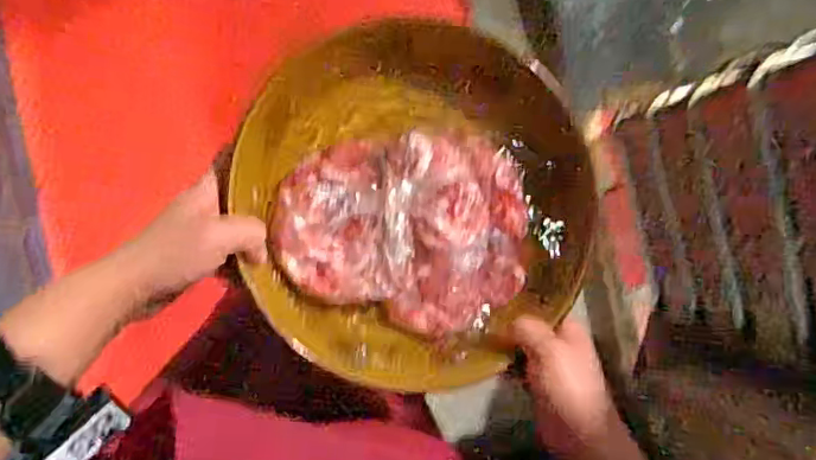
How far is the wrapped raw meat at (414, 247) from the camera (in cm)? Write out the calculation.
Edges: (268, 232), (528, 232)
Physical size ≈ 18.9 cm
Apparent size = 528 − 268 = 260 px
Focal length ≈ 670 px
Distance = focal length × physical size ÷ apparent size = 670 × 18.9 ÷ 260 = 48.7 cm
